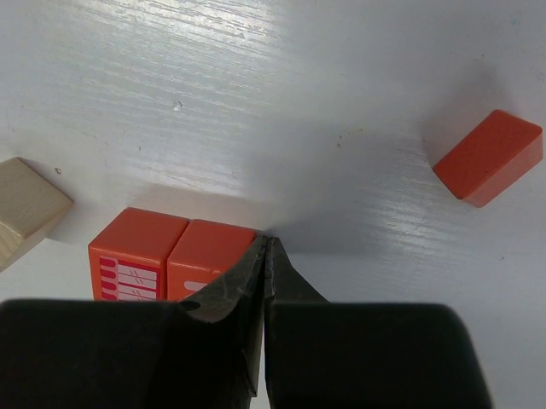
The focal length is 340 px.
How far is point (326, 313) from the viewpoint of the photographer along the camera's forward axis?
3.3cm

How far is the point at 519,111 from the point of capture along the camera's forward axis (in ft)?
0.386

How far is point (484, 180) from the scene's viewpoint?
0.103 m

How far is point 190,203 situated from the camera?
0.476 ft

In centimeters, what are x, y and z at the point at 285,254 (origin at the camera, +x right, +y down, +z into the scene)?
(0.2, 1.9, 11.9)

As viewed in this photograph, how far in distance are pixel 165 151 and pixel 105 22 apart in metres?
0.049

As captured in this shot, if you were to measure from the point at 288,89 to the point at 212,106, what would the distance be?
29 millimetres

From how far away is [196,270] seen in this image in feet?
0.404

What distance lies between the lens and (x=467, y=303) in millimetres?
158

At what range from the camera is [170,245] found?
130mm

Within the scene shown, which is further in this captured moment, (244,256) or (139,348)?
(244,256)

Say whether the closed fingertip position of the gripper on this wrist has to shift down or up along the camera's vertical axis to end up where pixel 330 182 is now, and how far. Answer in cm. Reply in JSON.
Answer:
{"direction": "up", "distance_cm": 2.7}

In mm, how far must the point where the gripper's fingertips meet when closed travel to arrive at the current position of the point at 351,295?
49

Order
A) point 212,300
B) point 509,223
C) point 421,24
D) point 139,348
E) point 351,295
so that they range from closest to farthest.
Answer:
point 139,348
point 212,300
point 421,24
point 509,223
point 351,295

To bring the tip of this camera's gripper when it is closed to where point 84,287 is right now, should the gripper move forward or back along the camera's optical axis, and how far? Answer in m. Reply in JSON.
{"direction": "forward", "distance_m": 0.024}

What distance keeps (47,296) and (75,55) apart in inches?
5.09

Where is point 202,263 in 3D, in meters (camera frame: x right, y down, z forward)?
(-0.029, 0.023, 0.124)

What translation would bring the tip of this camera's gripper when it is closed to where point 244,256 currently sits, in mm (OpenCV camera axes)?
(-7, 0, -33)

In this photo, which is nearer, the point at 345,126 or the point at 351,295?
the point at 345,126

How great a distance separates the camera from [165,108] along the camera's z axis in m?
0.127

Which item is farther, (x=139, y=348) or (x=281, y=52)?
(x=281, y=52)

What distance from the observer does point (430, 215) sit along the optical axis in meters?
0.139

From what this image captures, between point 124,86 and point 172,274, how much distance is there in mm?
73

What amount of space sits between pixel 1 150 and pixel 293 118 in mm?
124

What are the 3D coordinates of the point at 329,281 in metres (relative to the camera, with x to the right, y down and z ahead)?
(0.023, 0.038, 0.158)

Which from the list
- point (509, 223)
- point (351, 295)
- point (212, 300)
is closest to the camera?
point (212, 300)

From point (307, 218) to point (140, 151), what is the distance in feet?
0.244
